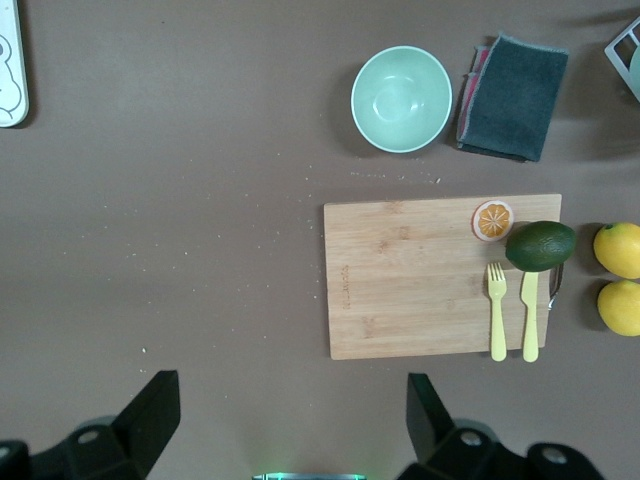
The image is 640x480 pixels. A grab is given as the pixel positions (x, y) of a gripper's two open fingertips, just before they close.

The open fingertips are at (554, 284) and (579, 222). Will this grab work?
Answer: No

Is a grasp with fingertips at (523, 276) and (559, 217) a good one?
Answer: Yes

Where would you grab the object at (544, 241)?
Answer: [[510, 266], [565, 221]]

